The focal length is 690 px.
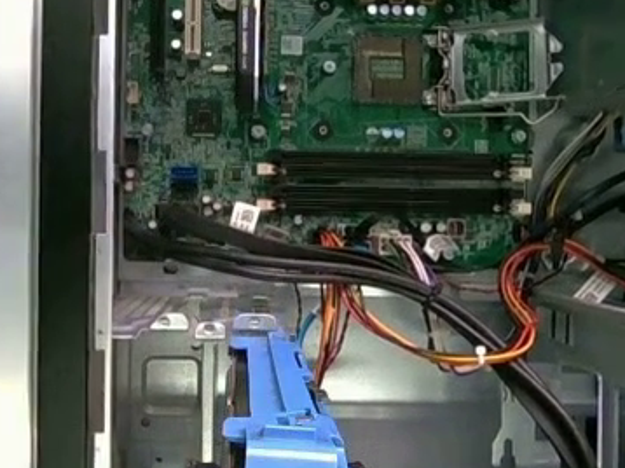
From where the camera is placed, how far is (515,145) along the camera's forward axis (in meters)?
0.428

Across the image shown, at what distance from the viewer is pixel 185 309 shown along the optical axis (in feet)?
1.144

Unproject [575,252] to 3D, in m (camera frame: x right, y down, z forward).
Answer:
(0.141, 0.010, 0.389)

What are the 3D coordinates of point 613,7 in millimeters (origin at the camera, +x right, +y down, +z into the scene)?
(146, -111, 350)

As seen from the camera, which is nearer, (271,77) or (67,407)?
(67,407)

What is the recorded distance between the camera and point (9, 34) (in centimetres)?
40.8

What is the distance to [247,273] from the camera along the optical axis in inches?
13.43

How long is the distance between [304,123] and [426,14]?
98mm

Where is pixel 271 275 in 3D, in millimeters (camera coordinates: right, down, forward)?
(-21, 20, 342)

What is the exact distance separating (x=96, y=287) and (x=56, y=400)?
45 millimetres

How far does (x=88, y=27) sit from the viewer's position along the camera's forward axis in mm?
249

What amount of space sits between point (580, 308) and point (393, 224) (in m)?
0.109

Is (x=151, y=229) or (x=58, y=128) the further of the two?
(x=151, y=229)

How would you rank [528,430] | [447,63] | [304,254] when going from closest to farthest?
[304,254]
[528,430]
[447,63]

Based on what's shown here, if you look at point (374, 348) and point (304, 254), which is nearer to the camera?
point (304, 254)

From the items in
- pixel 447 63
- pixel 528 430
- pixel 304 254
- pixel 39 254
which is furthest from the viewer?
pixel 447 63

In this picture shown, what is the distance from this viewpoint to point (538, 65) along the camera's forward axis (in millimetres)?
404

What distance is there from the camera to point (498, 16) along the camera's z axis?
0.425 meters

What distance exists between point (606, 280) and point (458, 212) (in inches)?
3.44

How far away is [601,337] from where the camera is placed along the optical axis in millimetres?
346

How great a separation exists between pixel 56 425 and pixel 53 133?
109 millimetres

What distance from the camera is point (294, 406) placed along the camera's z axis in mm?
162

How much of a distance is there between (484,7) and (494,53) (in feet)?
0.092
